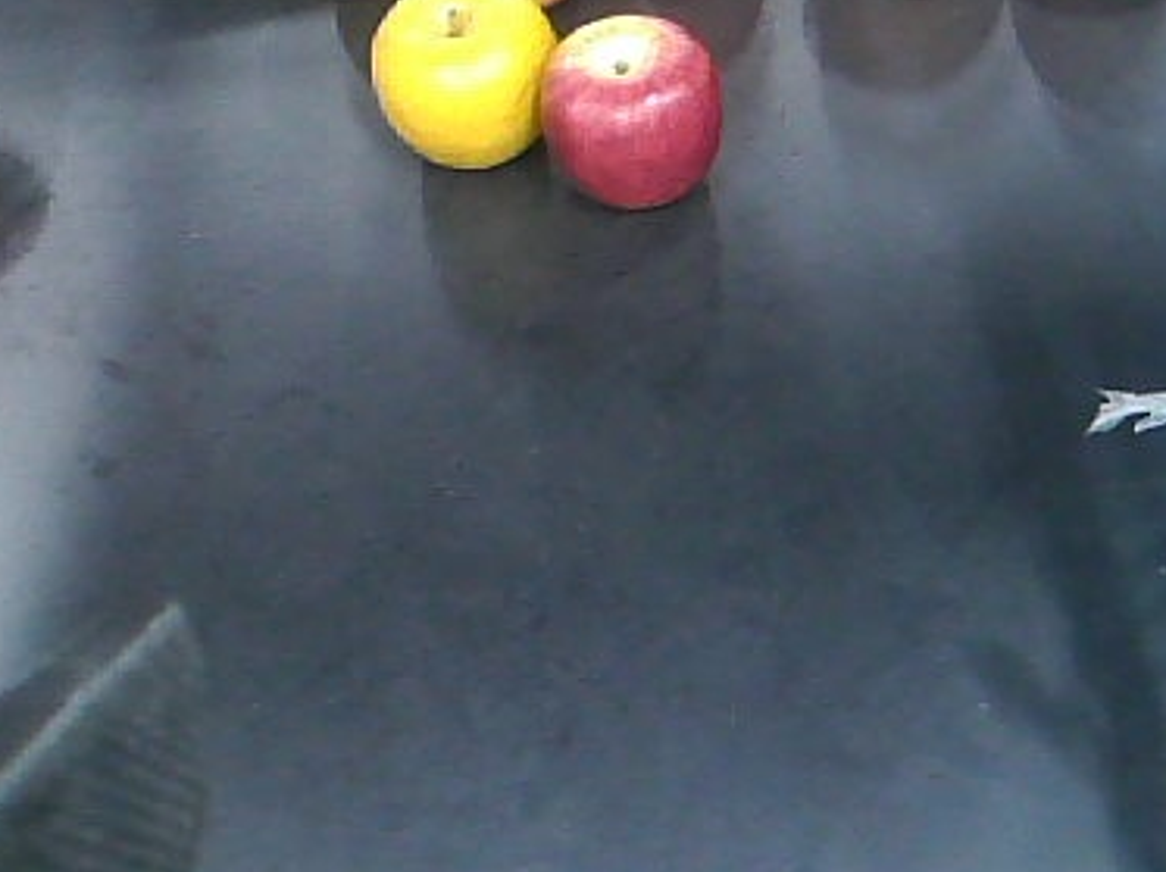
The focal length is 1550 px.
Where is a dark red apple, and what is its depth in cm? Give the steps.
Pixel: (626, 82)
Edges: (631, 17), (631, 207)
Size in pixels = 207 - 17 = 190 px
Real size ≈ 7.7 cm
Depth = focal length × real size / size in pixels = 1550 × 7.7 / 190 = 62.8 cm
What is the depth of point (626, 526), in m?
0.556
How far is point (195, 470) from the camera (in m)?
0.587
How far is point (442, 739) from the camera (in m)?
0.510
